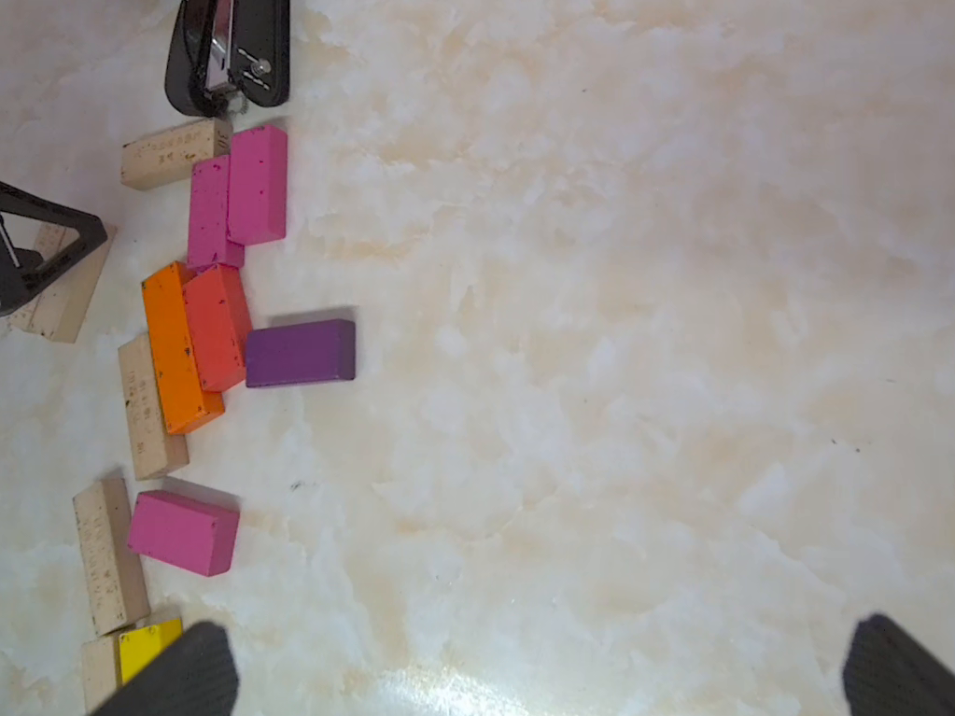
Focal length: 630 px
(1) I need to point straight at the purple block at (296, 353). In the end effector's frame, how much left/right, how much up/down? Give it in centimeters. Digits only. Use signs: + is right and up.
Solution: [-12.2, -8.0]
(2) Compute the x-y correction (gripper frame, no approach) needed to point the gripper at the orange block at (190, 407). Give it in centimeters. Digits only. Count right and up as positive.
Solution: [-18.7, -11.5]
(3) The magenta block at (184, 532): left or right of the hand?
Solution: left
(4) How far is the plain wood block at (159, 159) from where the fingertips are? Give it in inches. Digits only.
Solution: 15.2
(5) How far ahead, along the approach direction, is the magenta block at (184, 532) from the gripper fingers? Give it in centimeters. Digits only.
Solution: 18.0
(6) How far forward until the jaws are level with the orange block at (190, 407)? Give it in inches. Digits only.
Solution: 8.6
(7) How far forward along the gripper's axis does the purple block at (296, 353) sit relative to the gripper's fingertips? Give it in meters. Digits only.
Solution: 0.215
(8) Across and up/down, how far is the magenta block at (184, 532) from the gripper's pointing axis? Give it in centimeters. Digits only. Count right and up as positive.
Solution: [-18.3, -16.2]
